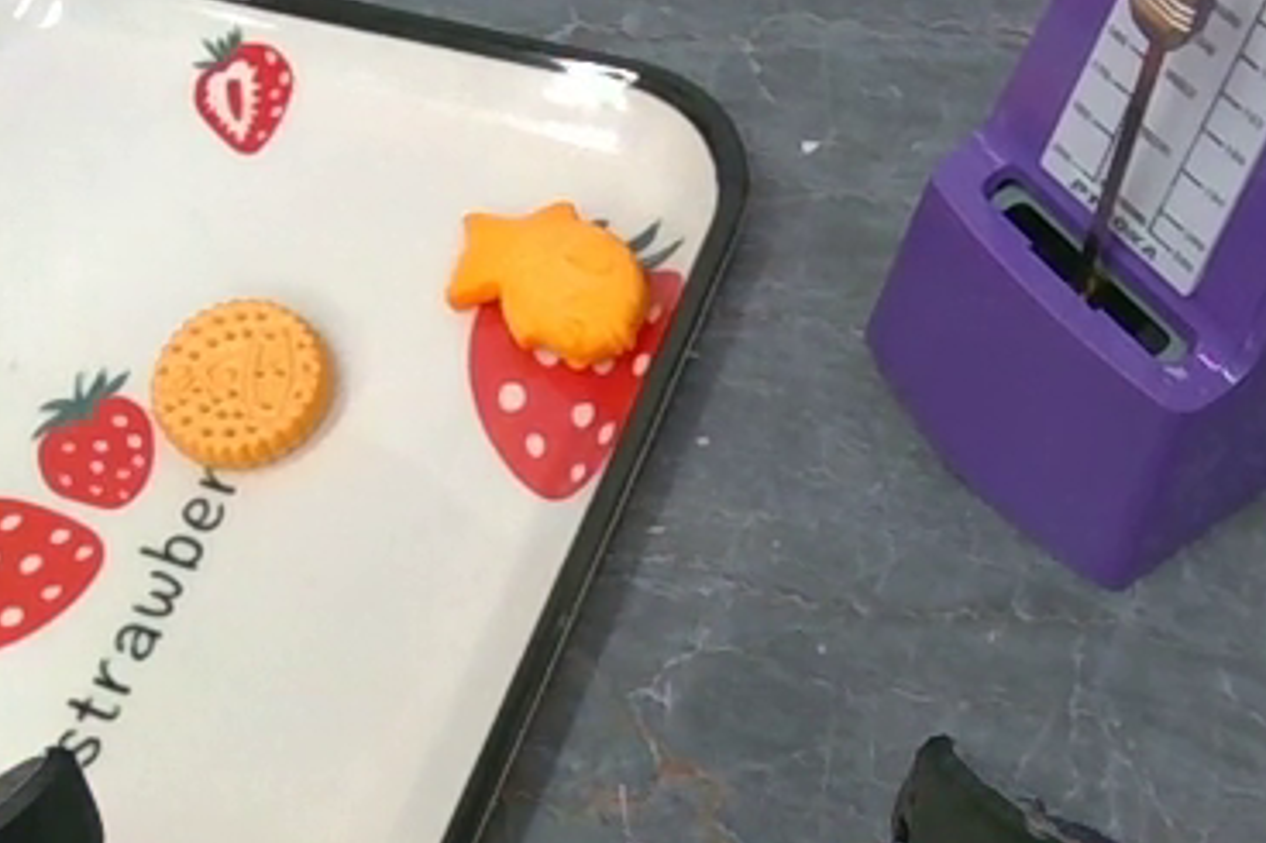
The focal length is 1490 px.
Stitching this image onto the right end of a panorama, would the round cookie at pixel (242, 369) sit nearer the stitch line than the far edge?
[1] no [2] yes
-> 2
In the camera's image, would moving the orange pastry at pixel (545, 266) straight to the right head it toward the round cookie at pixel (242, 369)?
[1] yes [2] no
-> 2
